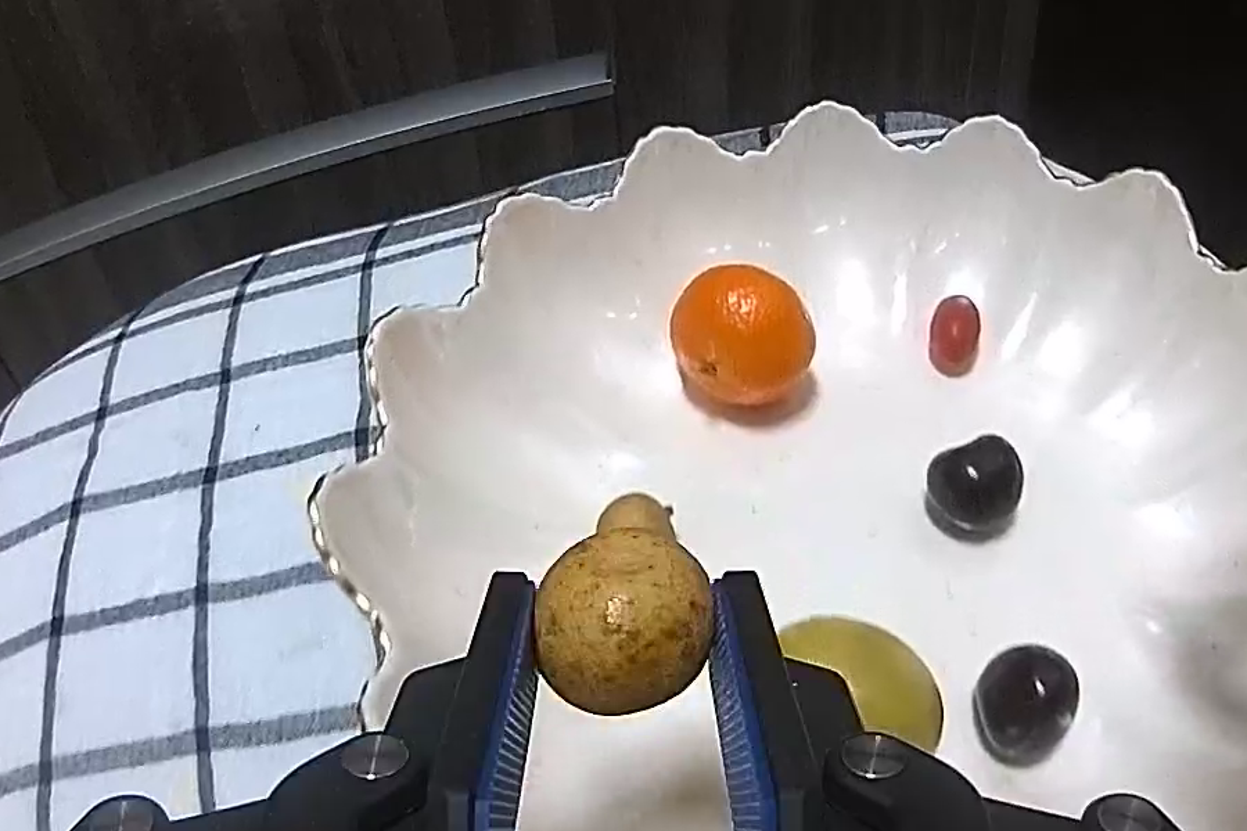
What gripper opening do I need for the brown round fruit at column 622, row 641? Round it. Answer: 3 cm.
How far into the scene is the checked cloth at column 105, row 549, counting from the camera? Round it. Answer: 26 cm.
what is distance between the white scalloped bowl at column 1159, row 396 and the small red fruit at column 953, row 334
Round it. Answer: 8 cm.
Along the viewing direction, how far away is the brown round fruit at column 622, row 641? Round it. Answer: 10 cm.
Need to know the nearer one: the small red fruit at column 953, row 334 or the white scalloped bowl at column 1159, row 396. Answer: The white scalloped bowl.
